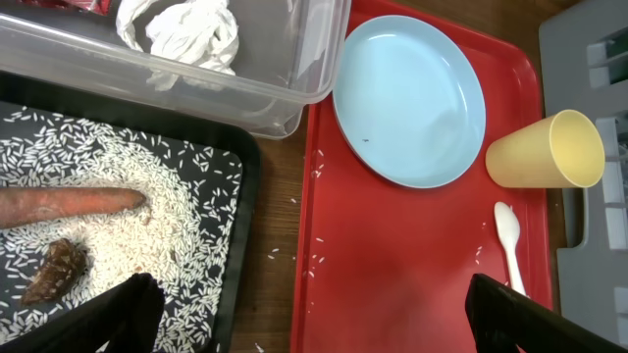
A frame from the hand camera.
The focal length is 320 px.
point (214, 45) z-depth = 10.5 inches
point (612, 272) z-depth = 13.3 inches
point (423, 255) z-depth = 12.7 inches
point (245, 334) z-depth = 10.3 inches
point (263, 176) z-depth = 11.3 inches
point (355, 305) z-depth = 11.5 inches
